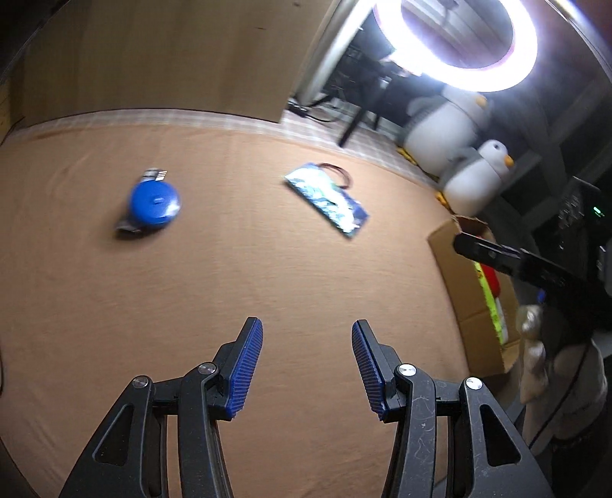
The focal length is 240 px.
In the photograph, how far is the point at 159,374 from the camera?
0.139m

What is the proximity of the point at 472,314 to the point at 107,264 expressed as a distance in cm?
43.9

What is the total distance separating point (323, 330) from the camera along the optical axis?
212 mm

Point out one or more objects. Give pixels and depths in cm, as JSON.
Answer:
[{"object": "cardboard box", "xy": [446, 249], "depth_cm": 31.9}, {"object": "round blue tape measure", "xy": [153, 203], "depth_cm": 17.6}, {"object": "blue packet", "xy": [328, 199], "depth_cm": 28.3}]

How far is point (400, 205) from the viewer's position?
1.191ft

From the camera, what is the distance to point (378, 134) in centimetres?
47.9

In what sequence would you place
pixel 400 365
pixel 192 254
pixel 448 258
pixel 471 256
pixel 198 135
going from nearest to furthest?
pixel 400 365
pixel 471 256
pixel 192 254
pixel 198 135
pixel 448 258

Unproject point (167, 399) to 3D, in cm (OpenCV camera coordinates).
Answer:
(-4.9, 4.8, 6.2)

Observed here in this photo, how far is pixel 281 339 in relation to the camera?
19.3cm

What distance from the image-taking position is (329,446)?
0.162 meters

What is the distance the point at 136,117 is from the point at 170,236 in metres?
0.235

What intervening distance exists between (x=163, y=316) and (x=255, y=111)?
320 mm

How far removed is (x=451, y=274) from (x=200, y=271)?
335mm

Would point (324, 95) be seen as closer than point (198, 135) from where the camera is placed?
No

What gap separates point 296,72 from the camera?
270 mm

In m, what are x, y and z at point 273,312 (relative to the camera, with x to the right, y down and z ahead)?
(-0.030, 0.045, 0.201)

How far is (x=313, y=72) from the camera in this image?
1.113ft

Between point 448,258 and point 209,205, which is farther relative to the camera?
point 448,258
